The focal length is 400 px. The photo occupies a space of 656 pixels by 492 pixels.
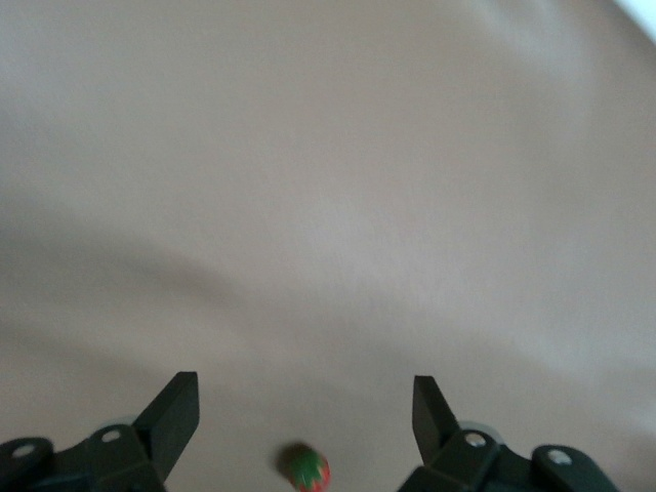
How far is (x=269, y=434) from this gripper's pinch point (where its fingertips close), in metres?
0.160

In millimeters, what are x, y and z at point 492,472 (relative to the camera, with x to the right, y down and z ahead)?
(40, 55, 97)

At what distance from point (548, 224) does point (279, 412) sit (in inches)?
11.39

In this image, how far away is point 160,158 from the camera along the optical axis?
25.2cm

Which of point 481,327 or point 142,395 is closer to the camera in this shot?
point 142,395

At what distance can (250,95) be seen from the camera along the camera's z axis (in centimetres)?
26.6

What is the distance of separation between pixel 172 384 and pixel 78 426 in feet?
0.565

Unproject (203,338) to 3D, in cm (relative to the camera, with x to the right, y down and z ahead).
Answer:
(-8.9, 6.1, 27.5)

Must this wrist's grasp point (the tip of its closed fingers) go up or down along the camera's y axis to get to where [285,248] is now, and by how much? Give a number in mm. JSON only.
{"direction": "up", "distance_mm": 64}

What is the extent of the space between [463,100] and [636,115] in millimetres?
198

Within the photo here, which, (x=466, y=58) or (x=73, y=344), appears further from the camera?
(x=466, y=58)

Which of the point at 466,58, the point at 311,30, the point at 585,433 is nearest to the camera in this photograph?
the point at 311,30

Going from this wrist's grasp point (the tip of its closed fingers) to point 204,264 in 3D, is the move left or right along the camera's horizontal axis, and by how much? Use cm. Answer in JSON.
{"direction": "left", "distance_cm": 7.6}

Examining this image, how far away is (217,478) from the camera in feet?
0.953

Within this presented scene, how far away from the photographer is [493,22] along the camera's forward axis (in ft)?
1.046

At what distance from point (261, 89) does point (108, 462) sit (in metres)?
0.236

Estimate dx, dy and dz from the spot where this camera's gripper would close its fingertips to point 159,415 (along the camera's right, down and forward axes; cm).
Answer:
(-4.2, -1.2, -4.5)

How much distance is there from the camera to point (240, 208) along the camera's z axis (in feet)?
0.894

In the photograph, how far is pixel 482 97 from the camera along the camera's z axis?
32.5cm

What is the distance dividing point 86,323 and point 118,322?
0.018 m

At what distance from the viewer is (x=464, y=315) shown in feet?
1.139

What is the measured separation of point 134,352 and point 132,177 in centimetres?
11.4

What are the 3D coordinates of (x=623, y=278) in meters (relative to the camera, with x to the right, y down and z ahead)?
(0.304, 0.029, 0.409)

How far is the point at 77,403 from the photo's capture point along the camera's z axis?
0.829ft

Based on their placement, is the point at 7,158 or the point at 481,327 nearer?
the point at 7,158

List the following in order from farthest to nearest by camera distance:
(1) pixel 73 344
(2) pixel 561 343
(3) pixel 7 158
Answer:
1. (2) pixel 561 343
2. (1) pixel 73 344
3. (3) pixel 7 158

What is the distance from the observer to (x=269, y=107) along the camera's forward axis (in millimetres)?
271
